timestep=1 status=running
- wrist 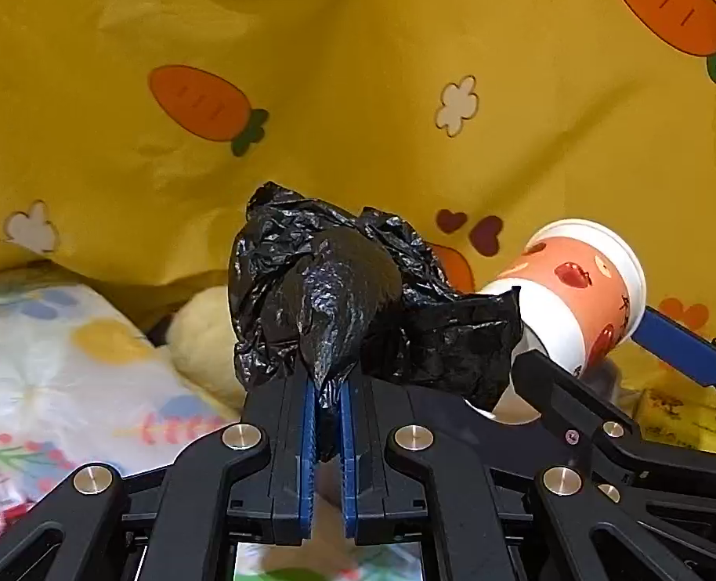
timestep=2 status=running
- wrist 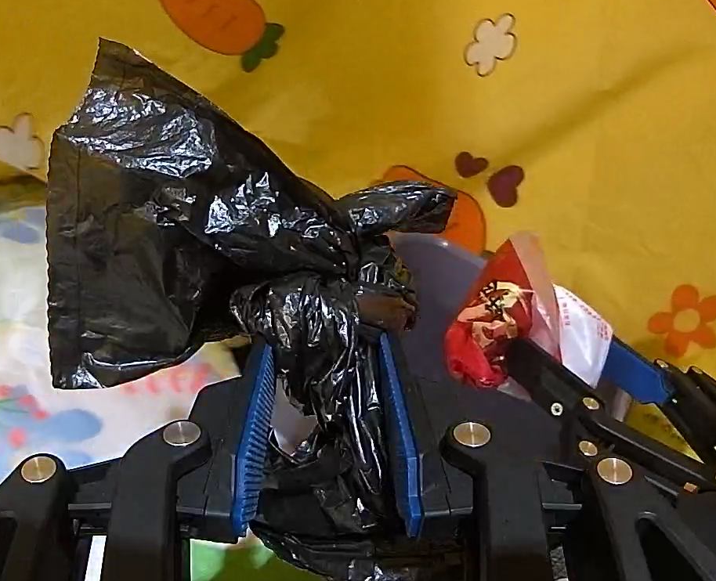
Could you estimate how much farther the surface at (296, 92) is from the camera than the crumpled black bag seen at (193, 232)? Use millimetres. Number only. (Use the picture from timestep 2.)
442
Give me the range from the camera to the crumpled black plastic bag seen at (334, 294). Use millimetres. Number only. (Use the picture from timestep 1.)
115
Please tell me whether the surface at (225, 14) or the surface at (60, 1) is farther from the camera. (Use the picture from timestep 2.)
surface at (225, 14)
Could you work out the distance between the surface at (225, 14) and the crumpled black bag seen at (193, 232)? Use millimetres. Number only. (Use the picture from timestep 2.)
439
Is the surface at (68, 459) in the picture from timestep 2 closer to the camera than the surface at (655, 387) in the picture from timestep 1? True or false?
True
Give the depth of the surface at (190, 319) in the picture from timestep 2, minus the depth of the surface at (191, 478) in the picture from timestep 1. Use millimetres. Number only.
56
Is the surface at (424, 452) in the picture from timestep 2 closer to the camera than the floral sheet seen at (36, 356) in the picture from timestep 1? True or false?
True
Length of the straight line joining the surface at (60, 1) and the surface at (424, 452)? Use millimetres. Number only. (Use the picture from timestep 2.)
450
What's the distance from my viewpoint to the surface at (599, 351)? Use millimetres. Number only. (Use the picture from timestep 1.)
172
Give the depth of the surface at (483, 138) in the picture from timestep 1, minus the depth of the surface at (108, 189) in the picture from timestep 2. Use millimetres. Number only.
381
